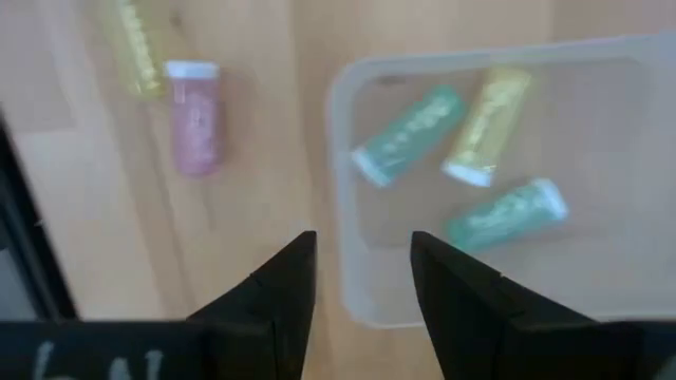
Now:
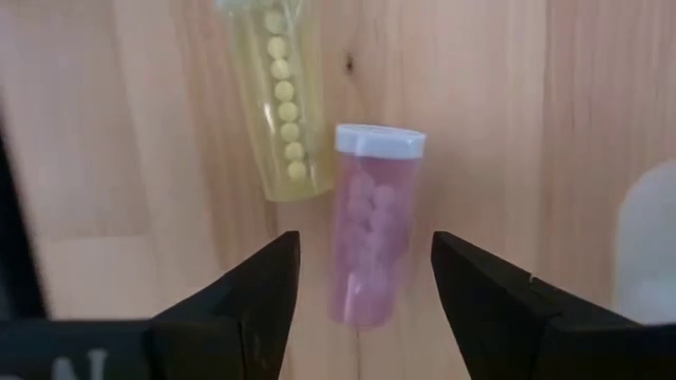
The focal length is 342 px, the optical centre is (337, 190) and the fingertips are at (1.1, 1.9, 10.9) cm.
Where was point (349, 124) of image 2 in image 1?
[174, 60]
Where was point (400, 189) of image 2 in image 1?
[207, 95]
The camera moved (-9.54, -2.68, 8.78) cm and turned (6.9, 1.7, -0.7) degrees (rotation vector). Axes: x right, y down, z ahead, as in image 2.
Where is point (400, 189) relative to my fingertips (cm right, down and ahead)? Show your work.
In image 1: (207, 95)
Lens distortion: small
Corrected for the turn = (207, 95) rotated by (-6.9, -1.7, 0.7) degrees = (200, 136)
Shift in x = 200 - 400 = -200 px
Pixels from centre = 200 - 337 = -137 px
Depth = (focal length * move right - pixels from centre * move ahead) / shift = (342 * (-9.54) - (-137) * 8.78) / (-200) = (-3262.68 - (-1202.86)) / (-200) = -2059.82 / (-200) = 10.3 cm
Right of the camera = (x - centre x) * depth / focal length = (400 - 337) * 10.3 / 342 = 1.9 cm
Down from the camera = (y - centre y) * depth / focal length = (189 - 190) * 10.3 / 342 = 0.0 cm
From the fingertips = (right, down, depth) - fingertips = (1.9, 0.0, 10.3) - (1.1, 1.9, 10.9) = (0.8, -1.9, -0.6) cm
If I closed now, would that point be between the fingertips? no
